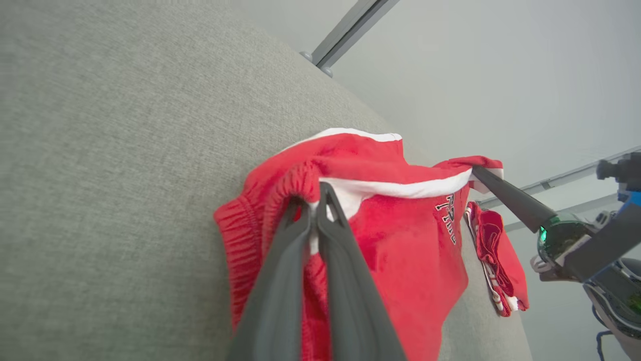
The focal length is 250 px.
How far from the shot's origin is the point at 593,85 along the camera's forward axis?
646 mm

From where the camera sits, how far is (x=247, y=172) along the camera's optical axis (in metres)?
0.17

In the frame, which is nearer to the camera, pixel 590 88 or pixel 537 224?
pixel 537 224

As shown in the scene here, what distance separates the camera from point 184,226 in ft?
0.42

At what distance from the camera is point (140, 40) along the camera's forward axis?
16.2 cm

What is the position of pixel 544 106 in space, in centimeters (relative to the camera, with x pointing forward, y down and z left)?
(71.4, -20.0, -67.9)

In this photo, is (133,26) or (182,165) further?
(133,26)

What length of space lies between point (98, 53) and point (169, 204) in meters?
0.10

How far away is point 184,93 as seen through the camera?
0.17 metres

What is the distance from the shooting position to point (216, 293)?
0.412 feet

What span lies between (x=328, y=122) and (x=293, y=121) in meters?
0.05

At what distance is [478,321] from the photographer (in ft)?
0.98

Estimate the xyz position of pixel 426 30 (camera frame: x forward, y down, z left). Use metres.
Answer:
(0.560, -0.330, -0.249)

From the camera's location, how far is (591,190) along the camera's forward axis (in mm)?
899

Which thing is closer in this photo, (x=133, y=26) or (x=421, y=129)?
(x=133, y=26)

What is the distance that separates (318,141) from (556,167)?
1185 millimetres

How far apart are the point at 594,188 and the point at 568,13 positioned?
761mm

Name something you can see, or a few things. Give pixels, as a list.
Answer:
- garment (401, 241)
